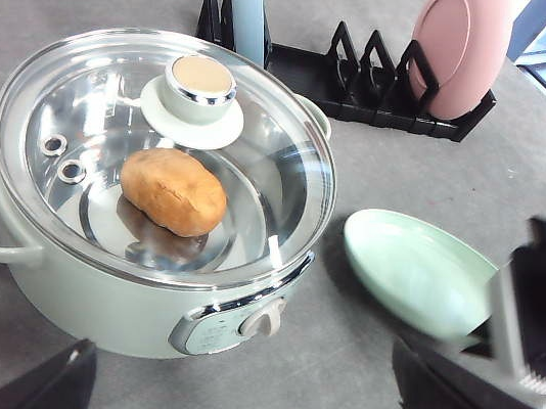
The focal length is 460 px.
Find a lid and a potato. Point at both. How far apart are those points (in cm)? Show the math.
Lid: pixel (69, 120), depth ≈ 37.0 cm
Potato: pixel (164, 181), depth ≈ 36.4 cm
Offset across the image ≈ 9.1 cm
Depth offset = 37.0 - 36.4 = 0.6 cm
Total distance = √(offset across the image² + depth offset²) = √(9.1² + 0.6²) = 9.1 cm
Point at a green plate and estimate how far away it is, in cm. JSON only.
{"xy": [429, 278], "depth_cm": 53.8}
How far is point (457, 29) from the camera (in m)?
0.587
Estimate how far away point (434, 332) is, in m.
0.487
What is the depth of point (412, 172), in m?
0.639
